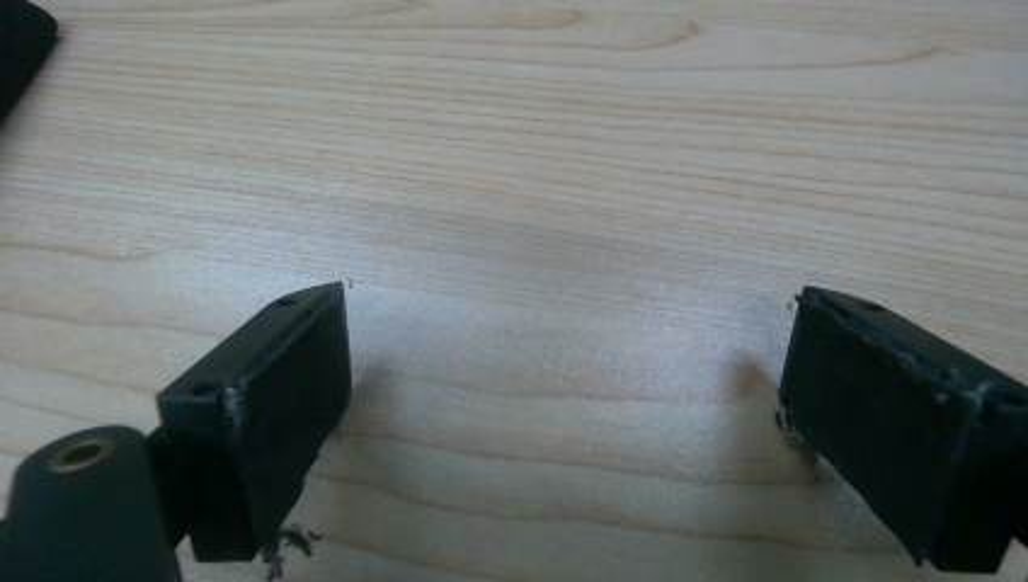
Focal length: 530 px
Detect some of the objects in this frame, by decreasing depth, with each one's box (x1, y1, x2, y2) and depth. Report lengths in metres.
black object: [778, 286, 1028, 572]; 0.066 m
black object: [0, 284, 352, 582]; 0.065 m

